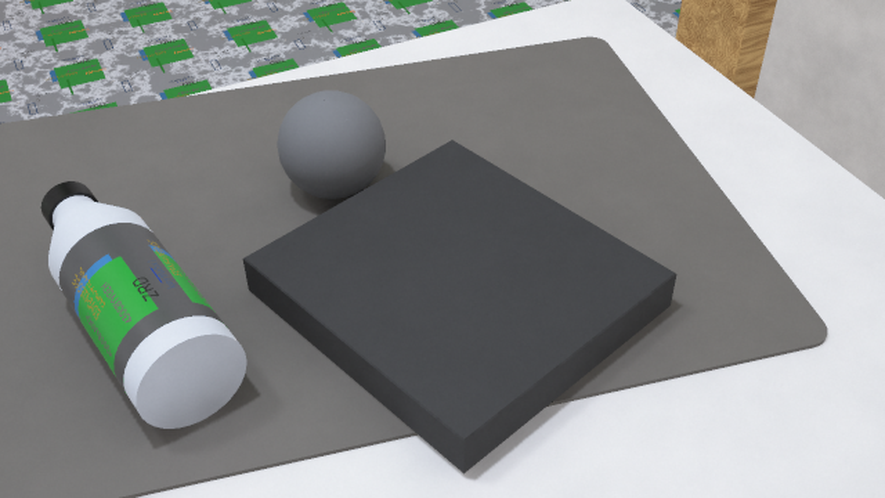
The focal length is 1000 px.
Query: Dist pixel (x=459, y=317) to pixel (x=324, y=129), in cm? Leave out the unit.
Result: 14.8
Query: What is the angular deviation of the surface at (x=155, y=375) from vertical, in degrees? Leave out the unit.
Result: 0
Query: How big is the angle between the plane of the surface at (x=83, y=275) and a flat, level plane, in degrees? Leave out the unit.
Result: 43
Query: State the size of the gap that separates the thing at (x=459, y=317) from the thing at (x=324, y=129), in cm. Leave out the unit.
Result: 0.7
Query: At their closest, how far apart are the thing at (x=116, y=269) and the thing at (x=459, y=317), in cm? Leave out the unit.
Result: 3.3
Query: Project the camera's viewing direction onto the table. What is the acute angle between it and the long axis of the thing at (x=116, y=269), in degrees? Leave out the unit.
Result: 35
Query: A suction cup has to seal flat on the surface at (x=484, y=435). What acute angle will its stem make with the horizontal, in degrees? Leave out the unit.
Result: 1
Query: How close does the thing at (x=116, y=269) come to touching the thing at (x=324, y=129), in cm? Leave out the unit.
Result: 9.0
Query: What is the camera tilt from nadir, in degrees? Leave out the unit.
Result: 48
